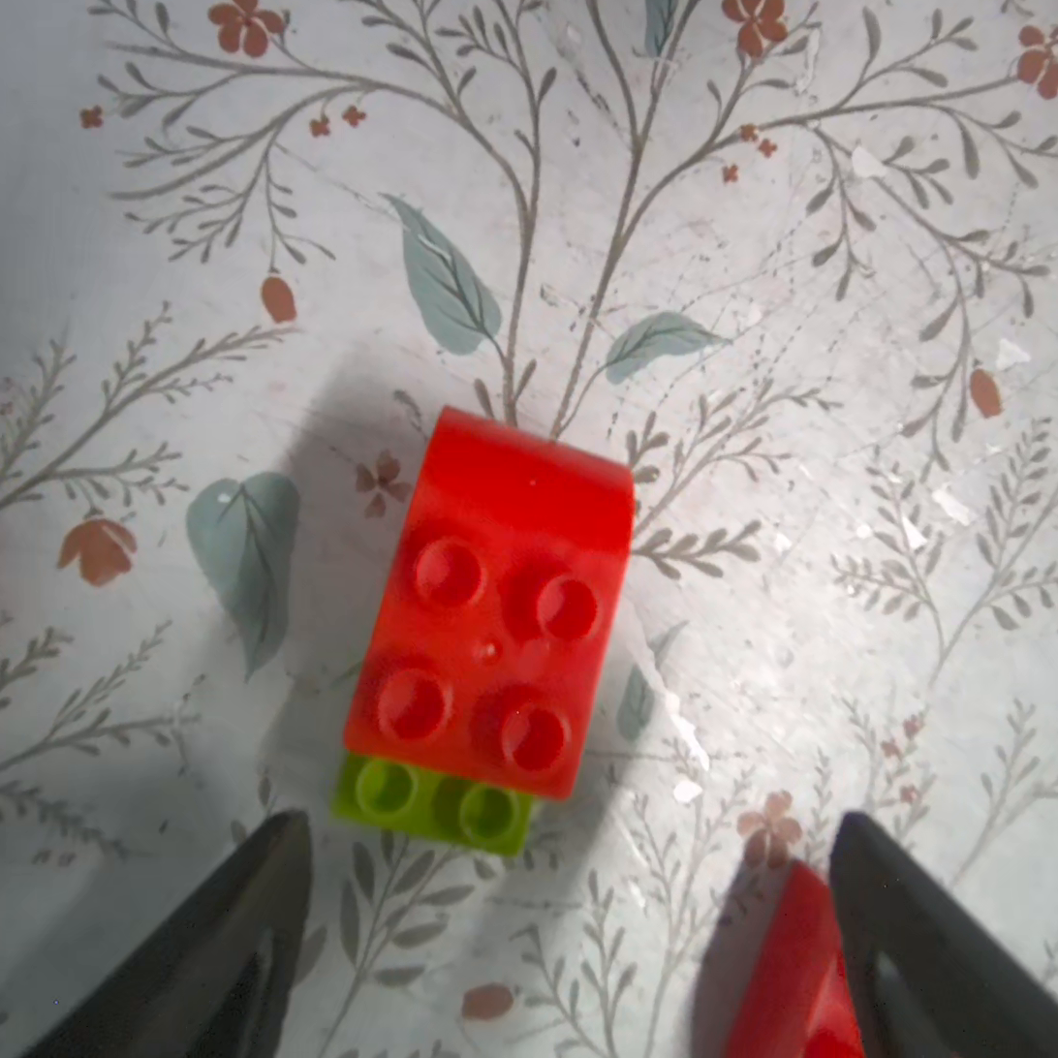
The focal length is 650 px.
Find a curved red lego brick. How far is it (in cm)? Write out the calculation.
Position in the image: (488, 601)
Opposite edges: (390, 578), (609, 632)
Size in the image = sqrt((609 - 390)^2 + (632 - 578)^2) = 226 px
Real size: about 3.1 cm
Distance from the camera = focal length * real size / size in the image = 650 * 3.1 / 226 = 8.9 cm
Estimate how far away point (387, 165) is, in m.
0.129
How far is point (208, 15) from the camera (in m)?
0.125
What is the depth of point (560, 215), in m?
0.134
